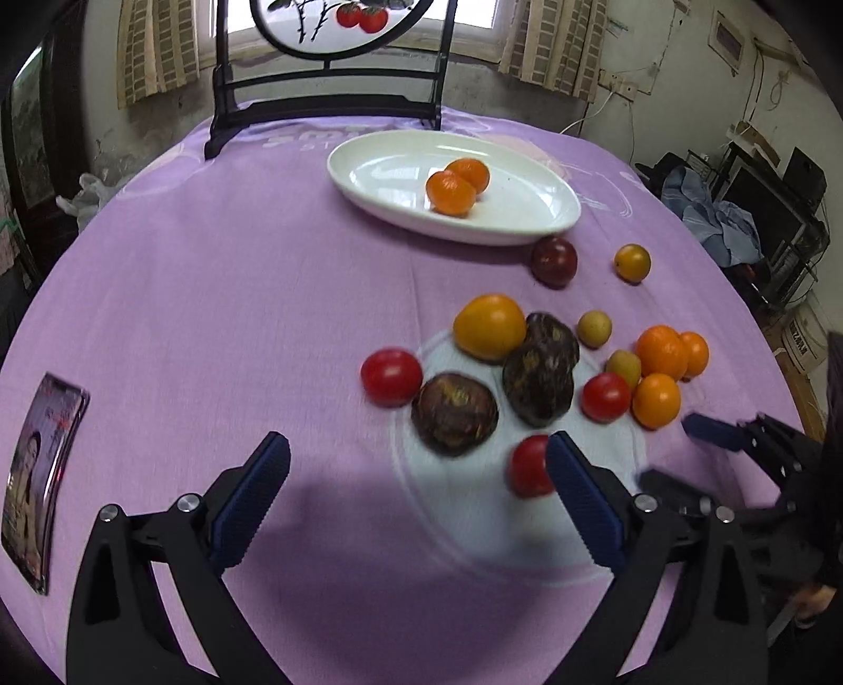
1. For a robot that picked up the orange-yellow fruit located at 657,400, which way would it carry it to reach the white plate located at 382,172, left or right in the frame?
left
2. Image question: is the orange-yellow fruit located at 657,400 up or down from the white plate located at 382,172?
down
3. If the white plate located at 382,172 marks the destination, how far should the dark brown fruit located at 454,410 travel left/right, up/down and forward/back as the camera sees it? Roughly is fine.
left 54 mm, up 216 mm, forward 168 mm
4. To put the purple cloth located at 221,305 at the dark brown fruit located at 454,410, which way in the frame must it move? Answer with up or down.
down
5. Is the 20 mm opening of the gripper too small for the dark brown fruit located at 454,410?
yes
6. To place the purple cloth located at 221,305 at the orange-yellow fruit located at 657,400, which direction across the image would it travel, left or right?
right
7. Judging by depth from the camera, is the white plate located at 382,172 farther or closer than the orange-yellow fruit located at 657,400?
farther
